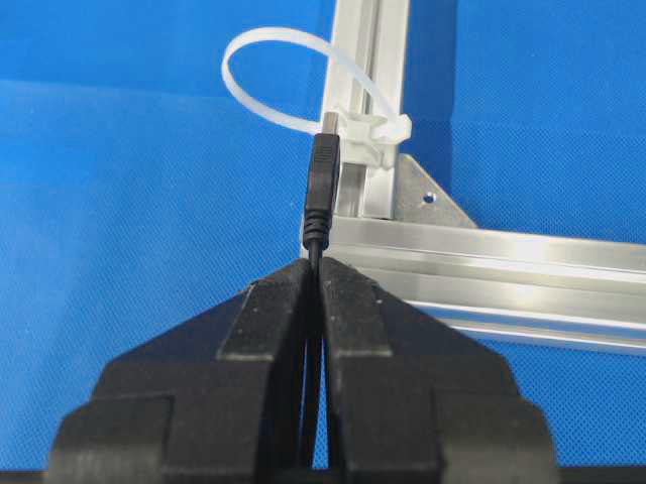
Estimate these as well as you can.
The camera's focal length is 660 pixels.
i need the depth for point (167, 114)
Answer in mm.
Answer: Relative to the camera, point (167, 114) sits at a depth of 275 mm.
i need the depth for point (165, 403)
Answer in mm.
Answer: Relative to the camera, point (165, 403) sits at a depth of 71 mm.
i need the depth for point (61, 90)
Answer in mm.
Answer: Relative to the camera, point (61, 90) sits at a depth of 281 mm.
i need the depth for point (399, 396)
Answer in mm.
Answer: Relative to the camera, point (399, 396) sits at a depth of 74 mm.
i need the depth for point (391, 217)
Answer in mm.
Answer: Relative to the camera, point (391, 217) sits at a depth of 218 mm.
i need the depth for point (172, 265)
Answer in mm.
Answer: Relative to the camera, point (172, 265) sits at a depth of 245 mm.
